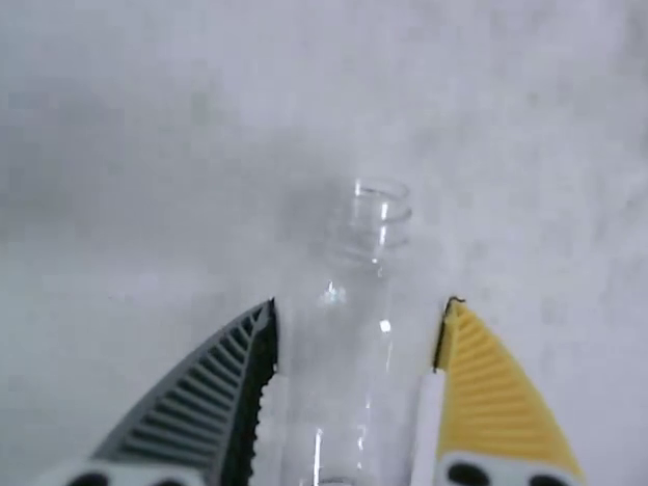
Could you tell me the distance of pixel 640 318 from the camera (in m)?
0.157

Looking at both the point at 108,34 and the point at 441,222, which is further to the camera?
the point at 441,222

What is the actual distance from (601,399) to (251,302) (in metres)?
0.138

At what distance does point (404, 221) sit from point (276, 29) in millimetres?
59

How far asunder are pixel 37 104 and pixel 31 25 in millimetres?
17

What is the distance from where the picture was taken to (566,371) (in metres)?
0.168

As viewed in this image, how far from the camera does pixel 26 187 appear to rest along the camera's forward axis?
0.116 meters

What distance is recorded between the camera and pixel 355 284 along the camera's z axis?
0.442 feet

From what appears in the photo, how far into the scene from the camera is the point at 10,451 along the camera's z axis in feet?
0.552

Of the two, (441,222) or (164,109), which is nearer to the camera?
(164,109)

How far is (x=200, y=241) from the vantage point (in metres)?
0.128

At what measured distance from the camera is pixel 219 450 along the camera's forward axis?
0.263 ft

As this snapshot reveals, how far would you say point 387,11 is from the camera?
102 mm

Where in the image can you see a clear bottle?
[355, 336]

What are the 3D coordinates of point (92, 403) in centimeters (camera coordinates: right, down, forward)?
(-7.7, 5.4, 15.8)

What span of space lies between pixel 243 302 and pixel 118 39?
76 millimetres

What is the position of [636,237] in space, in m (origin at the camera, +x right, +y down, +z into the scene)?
(0.092, -0.002, 0.139)
